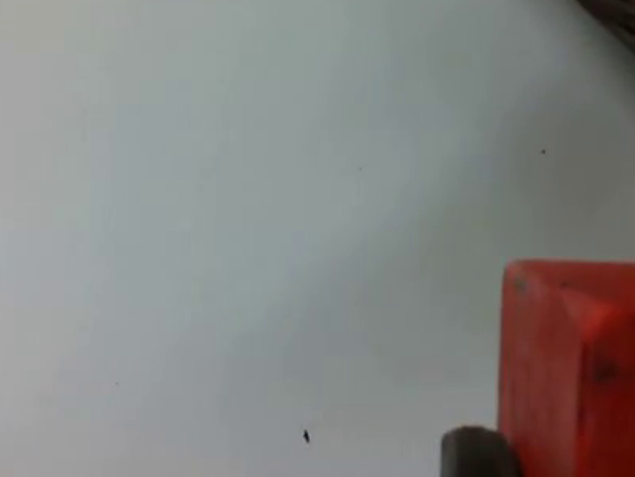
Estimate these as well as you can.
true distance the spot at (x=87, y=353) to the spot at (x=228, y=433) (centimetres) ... 5.1
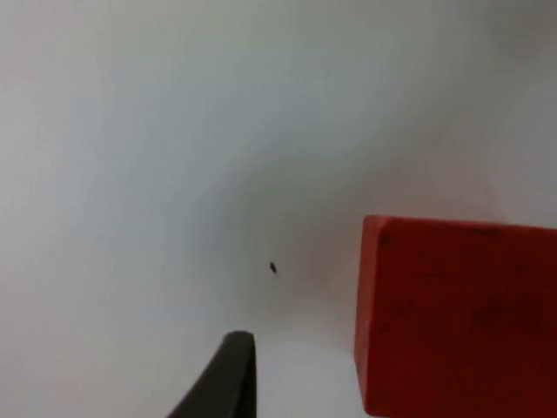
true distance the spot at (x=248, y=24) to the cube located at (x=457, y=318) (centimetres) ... 11.7
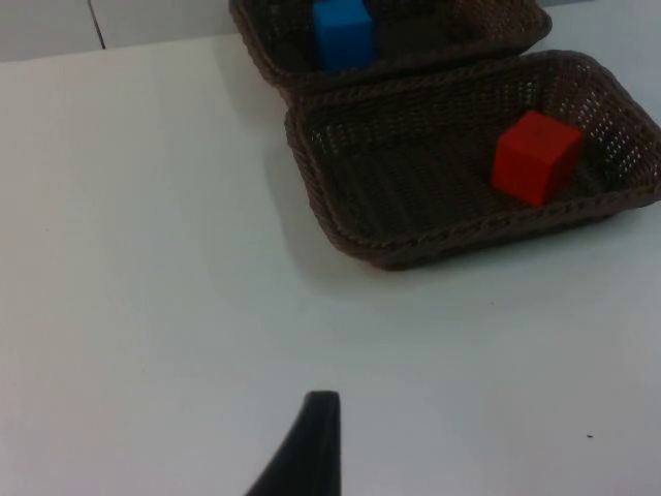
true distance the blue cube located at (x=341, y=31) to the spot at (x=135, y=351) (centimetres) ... 36.3
